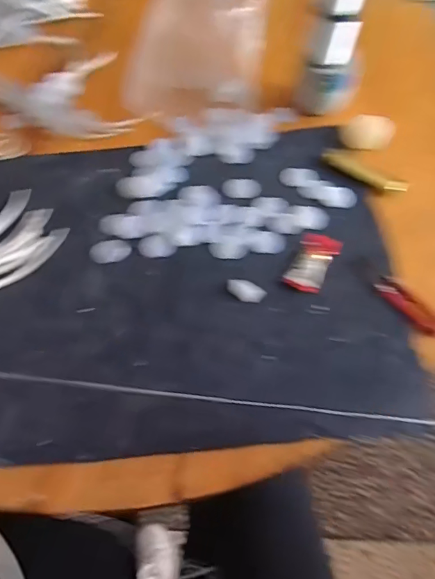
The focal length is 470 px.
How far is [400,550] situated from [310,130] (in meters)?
0.84

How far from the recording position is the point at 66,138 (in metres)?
0.55

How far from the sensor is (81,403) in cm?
40.4

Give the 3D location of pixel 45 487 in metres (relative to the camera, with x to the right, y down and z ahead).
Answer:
(-0.135, 0.155, 0.369)

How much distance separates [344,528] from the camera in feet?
3.26

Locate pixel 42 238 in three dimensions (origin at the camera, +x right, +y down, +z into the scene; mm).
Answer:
(-179, -53, 475)

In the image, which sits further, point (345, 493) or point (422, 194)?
point (345, 493)

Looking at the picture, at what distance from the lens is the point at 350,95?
0.56 m

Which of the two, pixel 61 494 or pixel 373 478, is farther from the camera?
pixel 373 478

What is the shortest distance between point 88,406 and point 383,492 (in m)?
0.81

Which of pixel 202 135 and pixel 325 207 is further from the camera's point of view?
pixel 202 135

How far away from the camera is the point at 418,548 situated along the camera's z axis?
946mm

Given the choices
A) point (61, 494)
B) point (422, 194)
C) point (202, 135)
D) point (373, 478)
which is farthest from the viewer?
point (373, 478)

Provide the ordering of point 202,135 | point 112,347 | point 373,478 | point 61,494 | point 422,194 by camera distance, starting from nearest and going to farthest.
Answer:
point 61,494
point 112,347
point 422,194
point 202,135
point 373,478

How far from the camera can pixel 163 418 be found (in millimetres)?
376

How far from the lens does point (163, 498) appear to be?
1.203 feet

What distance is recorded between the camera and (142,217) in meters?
0.49

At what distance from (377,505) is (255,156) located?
2.629ft

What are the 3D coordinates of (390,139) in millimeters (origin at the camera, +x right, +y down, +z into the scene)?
(197, -172, 539)

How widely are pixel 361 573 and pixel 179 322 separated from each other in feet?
2.71

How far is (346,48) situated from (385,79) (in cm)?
10.5

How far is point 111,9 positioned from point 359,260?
0.56 meters

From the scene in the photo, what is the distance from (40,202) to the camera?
498 millimetres
